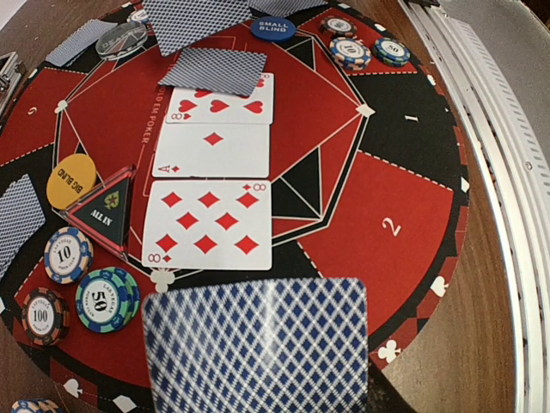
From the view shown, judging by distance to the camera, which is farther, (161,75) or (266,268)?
(161,75)

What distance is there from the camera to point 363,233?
191mm

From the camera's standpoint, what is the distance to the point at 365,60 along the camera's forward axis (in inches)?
9.40

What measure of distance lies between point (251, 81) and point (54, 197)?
0.614 feet

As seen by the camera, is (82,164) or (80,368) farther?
(82,164)

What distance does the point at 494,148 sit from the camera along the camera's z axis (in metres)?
0.237

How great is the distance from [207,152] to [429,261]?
178 mm

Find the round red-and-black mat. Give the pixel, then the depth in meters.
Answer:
(404, 224), 0.196 meters

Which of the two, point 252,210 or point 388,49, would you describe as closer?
point 252,210

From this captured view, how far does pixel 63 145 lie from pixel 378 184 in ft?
0.868

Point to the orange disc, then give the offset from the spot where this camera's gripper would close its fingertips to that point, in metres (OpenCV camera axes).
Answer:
(70, 179), offset (-0.166, -0.081, 0.089)

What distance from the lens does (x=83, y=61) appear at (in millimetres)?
235

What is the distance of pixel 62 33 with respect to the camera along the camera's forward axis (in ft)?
0.854

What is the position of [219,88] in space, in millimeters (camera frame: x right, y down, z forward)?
(-53, -105, 221)

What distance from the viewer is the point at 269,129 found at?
214mm

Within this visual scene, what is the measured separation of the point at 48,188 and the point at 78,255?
2.91 inches

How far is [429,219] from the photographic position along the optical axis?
0.653ft

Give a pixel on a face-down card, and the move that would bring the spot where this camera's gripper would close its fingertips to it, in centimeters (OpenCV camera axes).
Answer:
(258, 344), offset (-0.7, -2.4, -3.3)

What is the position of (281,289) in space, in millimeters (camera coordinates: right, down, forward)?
(0, 17, 65)

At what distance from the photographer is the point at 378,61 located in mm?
259
